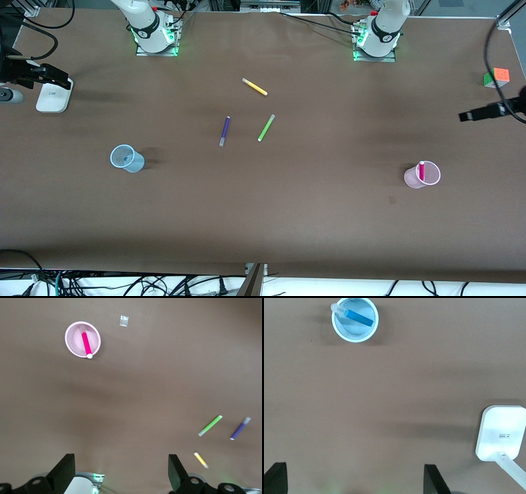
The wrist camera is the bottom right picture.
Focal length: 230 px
The picture puts the point at (462, 425) at a depth of twenty-six inches.
The distance from the camera to the point at (286, 366) exceeds that to the blue marker at (357, 316) by three inches.
distance from the blue marker at (357, 316) to the point at (275, 451) is roughly seventeen inches
